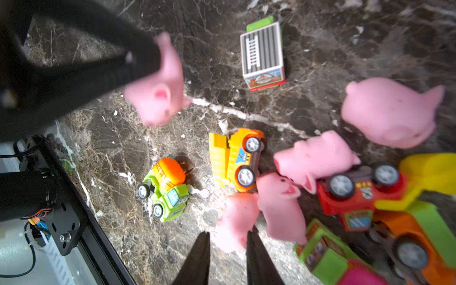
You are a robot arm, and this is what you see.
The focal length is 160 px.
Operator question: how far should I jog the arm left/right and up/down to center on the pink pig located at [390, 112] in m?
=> In its own frame, the gripper should go toward the pink pig located at [390, 112] by 0.092 metres to the right and 0.064 metres up.
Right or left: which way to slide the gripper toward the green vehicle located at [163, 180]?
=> To reach the green vehicle located at [163, 180], the hand has to go left.
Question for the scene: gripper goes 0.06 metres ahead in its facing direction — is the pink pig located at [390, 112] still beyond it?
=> No.
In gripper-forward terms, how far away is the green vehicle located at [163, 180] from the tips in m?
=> The along-axis distance from the fingertips to the green vehicle located at [163, 180] works out to 0.056 metres.
